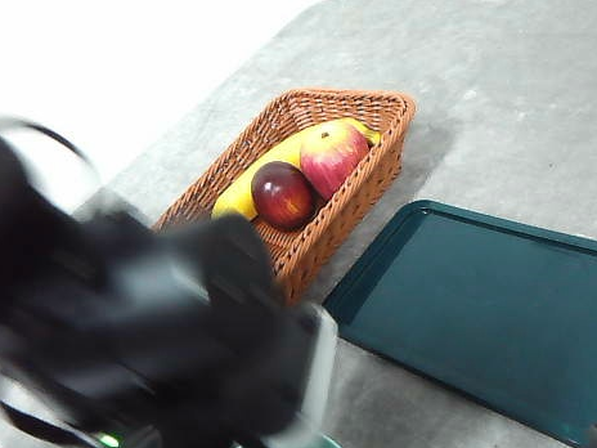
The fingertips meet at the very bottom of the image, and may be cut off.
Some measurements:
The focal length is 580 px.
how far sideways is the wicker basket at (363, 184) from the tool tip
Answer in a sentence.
In the left-right direction, the wicker basket is displaced from the claw by 0.009 meters to the left.
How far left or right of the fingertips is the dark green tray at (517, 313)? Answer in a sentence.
Taken left-right from the claw, the dark green tray is located 0.111 meters to the right.
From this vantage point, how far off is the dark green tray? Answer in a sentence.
The dark green tray has a depth from the camera of 0.444 meters.
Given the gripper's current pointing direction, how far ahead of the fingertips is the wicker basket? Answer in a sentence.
The wicker basket lies ahead of the gripper tips, along the gripper axis, by 0.440 meters.
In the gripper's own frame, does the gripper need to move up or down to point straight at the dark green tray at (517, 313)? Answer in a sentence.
For pointing at the dark green tray at (517, 313), the required vertical shift in the gripper frame is down.
